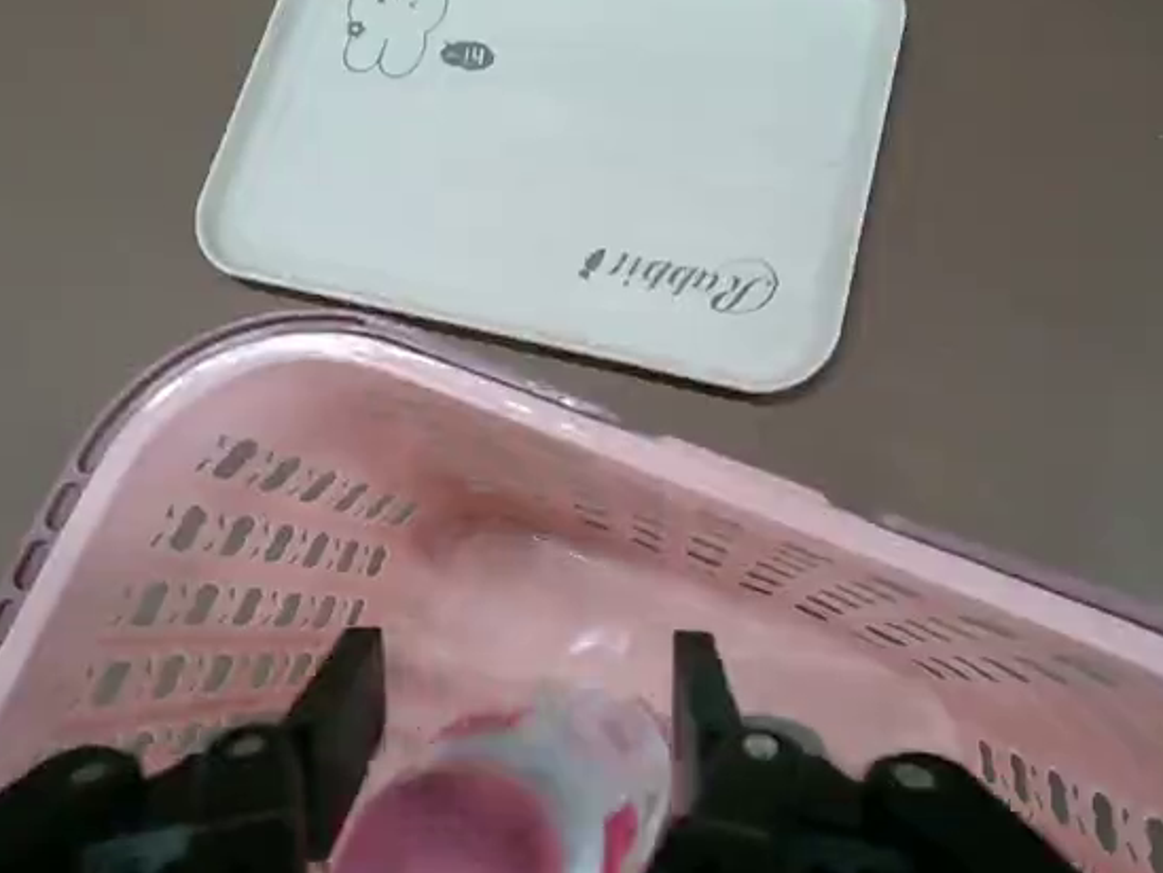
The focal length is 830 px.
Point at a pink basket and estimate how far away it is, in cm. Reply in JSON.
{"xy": [308, 477], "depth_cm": 25.6}
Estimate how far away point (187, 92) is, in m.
0.429
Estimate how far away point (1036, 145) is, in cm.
36.6
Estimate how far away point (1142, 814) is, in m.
0.198
